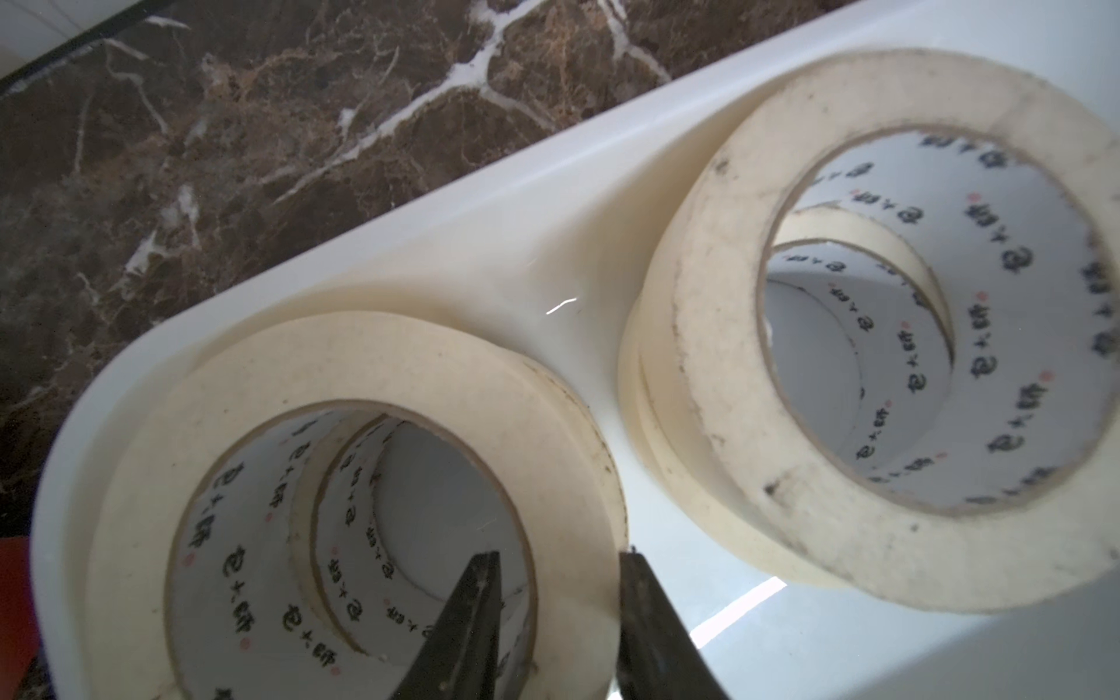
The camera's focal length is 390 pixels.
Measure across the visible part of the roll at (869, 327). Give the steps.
Real size ≈ 11.1 cm
Opposite edges: (869, 53), (869, 592)
Size in pixels = 592 - 53 = 539 px
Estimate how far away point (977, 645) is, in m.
0.151
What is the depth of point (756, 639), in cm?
15.3
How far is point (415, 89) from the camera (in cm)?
17.3
